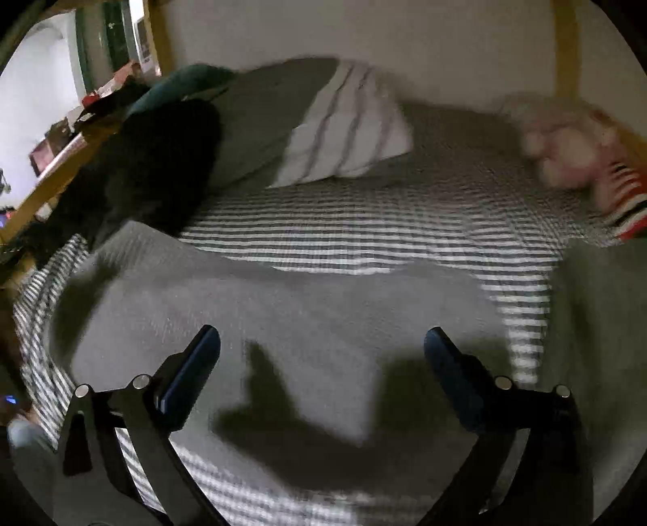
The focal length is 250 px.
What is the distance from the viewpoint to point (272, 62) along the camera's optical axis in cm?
79.9

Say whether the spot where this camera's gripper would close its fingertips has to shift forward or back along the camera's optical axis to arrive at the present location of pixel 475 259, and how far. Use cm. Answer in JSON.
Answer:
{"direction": "forward", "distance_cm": 11.1}

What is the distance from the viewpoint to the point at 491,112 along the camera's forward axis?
74.8cm

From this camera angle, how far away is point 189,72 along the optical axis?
629mm

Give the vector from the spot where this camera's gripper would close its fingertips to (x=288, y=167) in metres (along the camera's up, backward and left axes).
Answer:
(0.197, -0.282, 0.059)

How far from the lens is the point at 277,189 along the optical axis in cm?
41.0

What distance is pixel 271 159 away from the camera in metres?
0.415

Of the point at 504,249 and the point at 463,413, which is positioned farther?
the point at 504,249

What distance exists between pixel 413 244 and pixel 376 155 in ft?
0.641

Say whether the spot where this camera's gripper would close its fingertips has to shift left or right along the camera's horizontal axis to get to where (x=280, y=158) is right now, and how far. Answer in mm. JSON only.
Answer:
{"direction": "left", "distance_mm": 75}

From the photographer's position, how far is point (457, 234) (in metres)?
0.273

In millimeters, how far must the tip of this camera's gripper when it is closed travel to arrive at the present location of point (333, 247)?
169

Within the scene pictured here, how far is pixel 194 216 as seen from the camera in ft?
1.264

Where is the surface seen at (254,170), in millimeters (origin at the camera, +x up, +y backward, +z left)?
(161, -421, 124)

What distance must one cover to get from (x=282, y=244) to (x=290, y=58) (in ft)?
3.135

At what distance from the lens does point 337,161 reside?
1.305ft

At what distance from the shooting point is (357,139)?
0.384 m

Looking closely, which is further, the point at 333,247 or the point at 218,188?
the point at 218,188

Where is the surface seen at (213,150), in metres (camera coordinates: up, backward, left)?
(0.222, -0.436, 0.221)

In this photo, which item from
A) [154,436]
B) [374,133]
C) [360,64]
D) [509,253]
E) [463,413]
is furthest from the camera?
[360,64]

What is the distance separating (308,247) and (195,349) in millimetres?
217

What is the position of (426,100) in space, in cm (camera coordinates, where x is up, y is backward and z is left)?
(66.3, -81.1, -43.7)

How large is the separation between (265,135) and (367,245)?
0.304 m

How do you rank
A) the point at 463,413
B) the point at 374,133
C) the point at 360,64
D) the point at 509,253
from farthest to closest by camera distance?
the point at 360,64 > the point at 374,133 > the point at 509,253 > the point at 463,413

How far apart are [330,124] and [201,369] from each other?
0.416 metres

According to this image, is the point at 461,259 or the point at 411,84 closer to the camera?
the point at 461,259

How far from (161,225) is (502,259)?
50.4 centimetres
